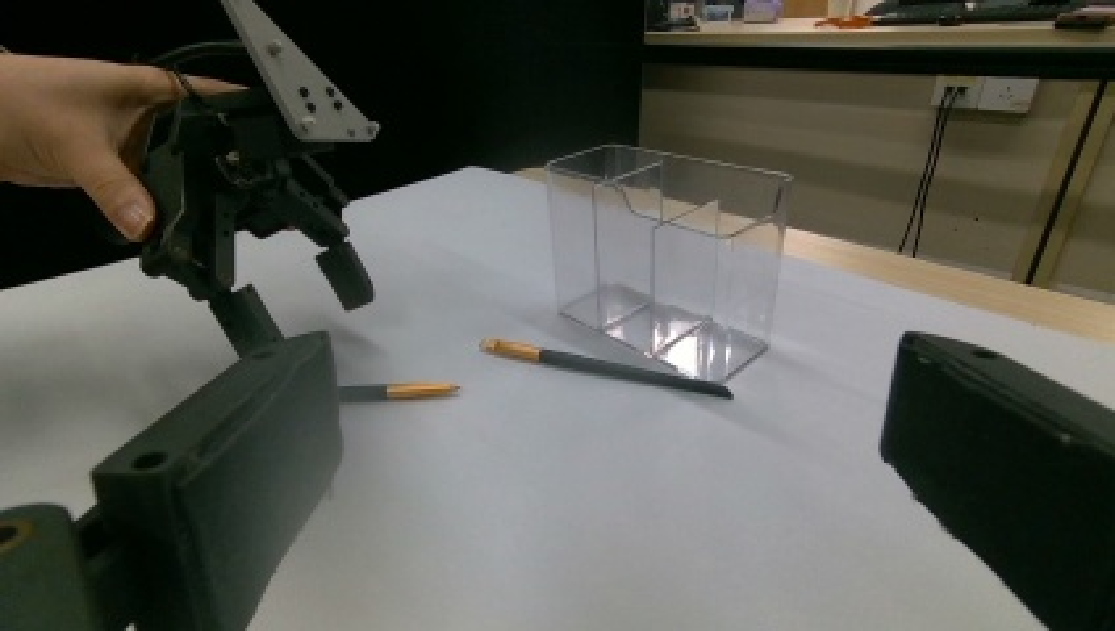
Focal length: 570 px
The real-world width of the organiser is close to 13.1 cm.
The camera sees the pencil at x=508, y=348 at a depth of 33.9 cm.
The vector from the pencil at x=508, y=348 to the organiser at x=666, y=222 has a length of 12.1 cm.
